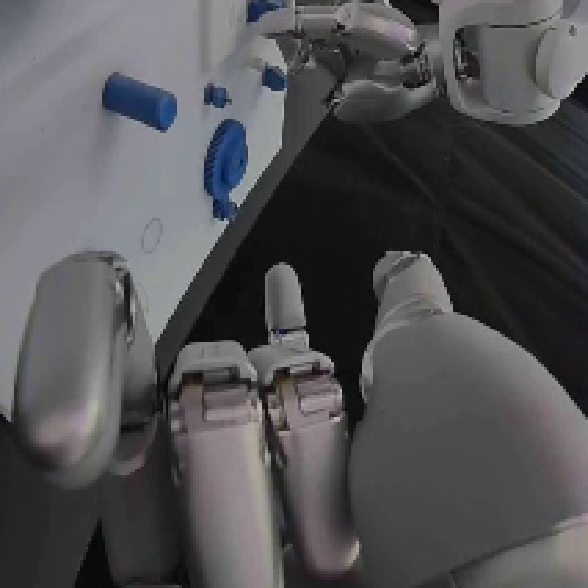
farther of point <155, 299> and point <98, 208> = point <155, 299>
farther of point <64, 205> and point <581, 147> = point <581, 147>
farther of point <581, 238> and point <514, 153> = point <514, 153>
